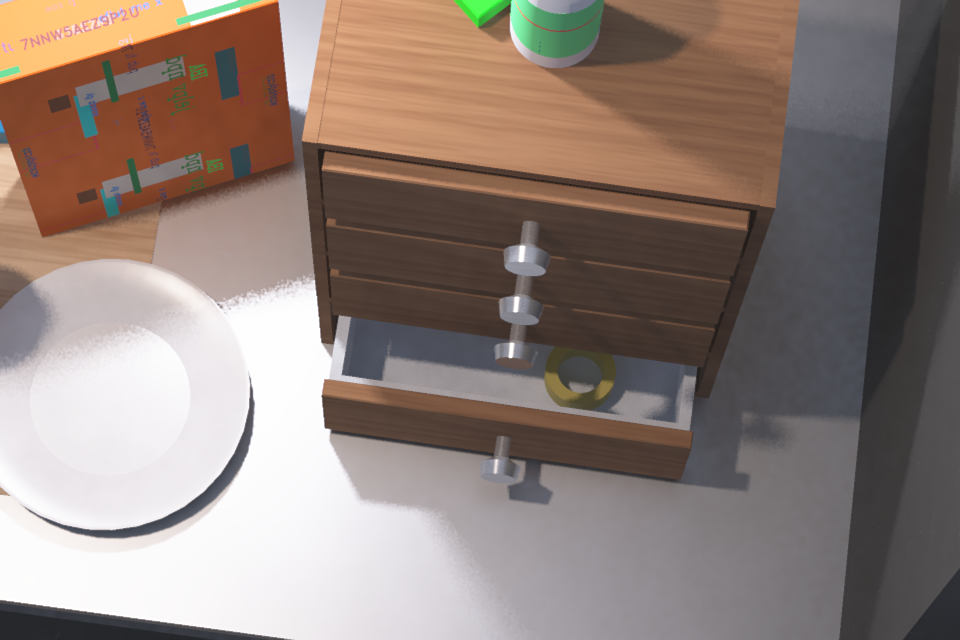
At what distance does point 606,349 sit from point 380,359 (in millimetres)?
181

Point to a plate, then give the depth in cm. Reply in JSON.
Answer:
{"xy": [116, 394], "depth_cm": 197.7}

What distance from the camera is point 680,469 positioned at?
6.357 feet

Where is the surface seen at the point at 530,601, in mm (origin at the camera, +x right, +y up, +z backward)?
(34, -190, -1944)

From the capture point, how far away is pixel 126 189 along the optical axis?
6.507 feet

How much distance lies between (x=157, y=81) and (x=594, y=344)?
329 mm

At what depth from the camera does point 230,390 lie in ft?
6.458

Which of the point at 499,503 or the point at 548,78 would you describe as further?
the point at 499,503

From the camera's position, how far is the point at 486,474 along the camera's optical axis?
1913 millimetres

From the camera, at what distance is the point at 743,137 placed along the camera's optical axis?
164.6cm

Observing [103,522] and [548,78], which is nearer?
[548,78]

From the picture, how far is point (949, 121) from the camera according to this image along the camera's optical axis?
1738 millimetres

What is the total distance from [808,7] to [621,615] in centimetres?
47.1

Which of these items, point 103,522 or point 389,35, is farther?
point 103,522

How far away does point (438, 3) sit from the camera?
5.470 ft

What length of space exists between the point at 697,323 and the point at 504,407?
0.502 ft

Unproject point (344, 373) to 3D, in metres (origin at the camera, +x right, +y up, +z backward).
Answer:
(-0.091, -0.036, -1.941)

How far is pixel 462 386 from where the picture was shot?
1978 millimetres
